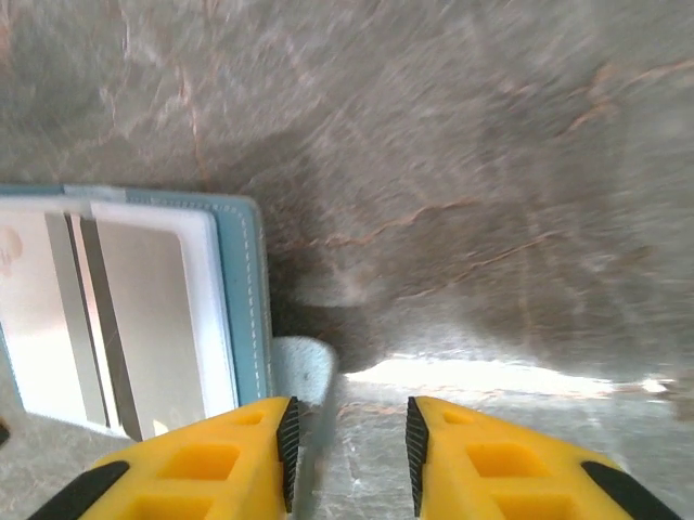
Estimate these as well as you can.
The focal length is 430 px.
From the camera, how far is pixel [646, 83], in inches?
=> 3.3 in
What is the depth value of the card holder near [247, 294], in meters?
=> 0.109 m
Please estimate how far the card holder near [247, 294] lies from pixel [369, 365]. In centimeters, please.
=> 4.3 cm
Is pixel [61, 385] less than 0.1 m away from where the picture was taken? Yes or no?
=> No
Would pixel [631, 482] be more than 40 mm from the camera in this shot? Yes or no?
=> Yes
